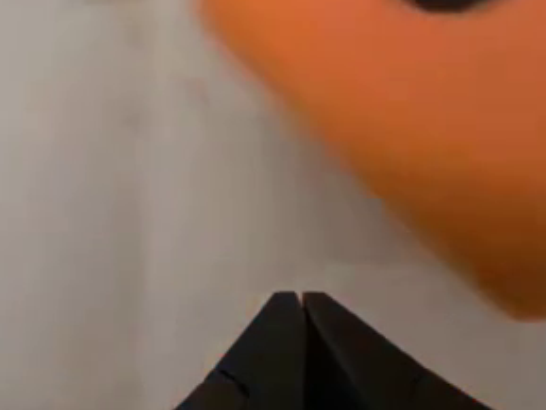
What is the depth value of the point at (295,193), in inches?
7 inches, roughly.
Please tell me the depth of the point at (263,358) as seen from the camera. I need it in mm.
Roughly 78 millimeters from the viewpoint.
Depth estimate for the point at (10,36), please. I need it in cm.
21 centimeters.
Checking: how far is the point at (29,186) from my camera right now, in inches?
The point at (29,186) sits about 8 inches away.
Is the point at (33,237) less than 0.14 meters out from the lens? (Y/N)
N
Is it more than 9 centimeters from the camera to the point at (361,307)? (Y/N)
Y
